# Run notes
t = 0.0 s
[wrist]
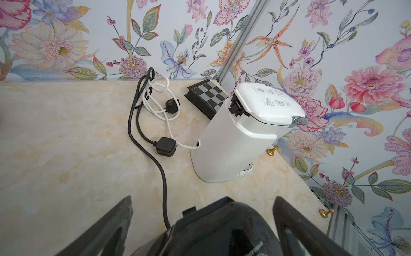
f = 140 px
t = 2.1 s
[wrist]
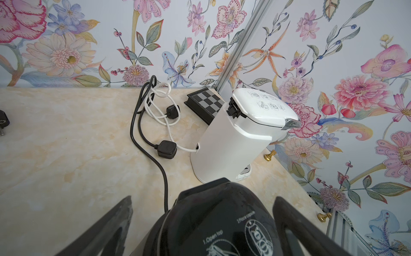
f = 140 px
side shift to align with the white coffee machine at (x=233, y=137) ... Right: 61 millimetres.
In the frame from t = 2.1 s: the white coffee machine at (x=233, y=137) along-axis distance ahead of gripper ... 186 millimetres.
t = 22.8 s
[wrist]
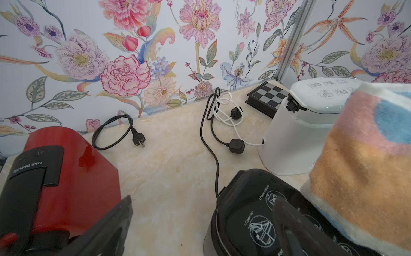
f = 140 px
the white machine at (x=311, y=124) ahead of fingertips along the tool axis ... 200 millimetres.
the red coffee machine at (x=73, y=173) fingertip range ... 265 millimetres.
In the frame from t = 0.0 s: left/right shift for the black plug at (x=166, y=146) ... Left: 90 millimetres.
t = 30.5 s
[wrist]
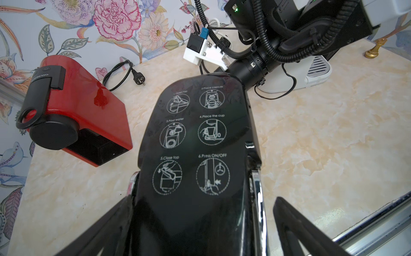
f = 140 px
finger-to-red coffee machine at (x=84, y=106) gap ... 331 millimetres.
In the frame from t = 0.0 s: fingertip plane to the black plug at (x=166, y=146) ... 227 millimetres.
